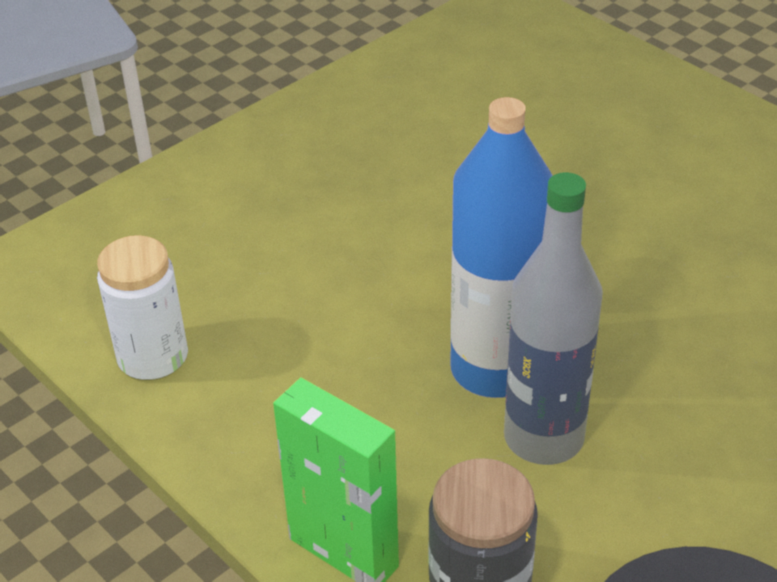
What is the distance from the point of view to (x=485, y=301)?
1.19 meters

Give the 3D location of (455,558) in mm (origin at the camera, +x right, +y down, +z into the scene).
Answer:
(53, 213, 1042)

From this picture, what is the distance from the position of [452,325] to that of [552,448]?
0.506 feet

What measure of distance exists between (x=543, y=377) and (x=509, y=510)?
143 mm

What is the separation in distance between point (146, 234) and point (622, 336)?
1.757ft

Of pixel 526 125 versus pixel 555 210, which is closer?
pixel 555 210

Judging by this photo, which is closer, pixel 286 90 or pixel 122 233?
pixel 122 233

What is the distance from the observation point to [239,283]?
4.596ft

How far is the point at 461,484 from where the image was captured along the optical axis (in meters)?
1.06

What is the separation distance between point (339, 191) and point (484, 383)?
354 mm

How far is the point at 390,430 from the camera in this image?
3.309 ft

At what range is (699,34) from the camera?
11.136 feet

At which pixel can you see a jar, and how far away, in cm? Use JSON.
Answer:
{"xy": [481, 524], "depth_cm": 102.7}

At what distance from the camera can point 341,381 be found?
4.243 feet

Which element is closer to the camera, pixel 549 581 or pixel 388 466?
pixel 388 466

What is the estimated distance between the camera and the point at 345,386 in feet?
4.23

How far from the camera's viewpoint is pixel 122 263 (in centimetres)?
122.3

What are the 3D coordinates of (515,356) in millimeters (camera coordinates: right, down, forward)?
(111, 57, 1142)
